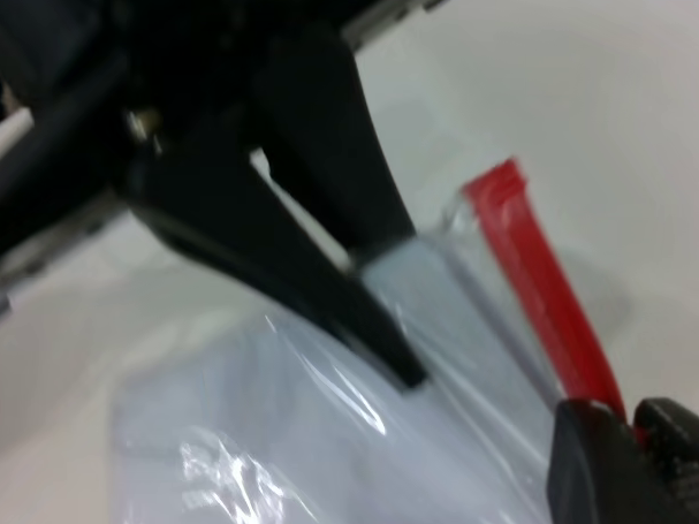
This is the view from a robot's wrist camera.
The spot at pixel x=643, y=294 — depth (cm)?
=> ~26.8 centimetres.
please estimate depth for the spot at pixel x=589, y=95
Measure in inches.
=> ~13.2 inches.
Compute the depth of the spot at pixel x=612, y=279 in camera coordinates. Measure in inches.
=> ~10.9 inches.
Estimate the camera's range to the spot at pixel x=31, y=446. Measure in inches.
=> ~13.8 inches.
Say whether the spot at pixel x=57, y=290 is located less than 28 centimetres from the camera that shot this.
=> No.
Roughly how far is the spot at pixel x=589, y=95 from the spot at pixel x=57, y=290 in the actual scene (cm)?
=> ~31.0 centimetres.
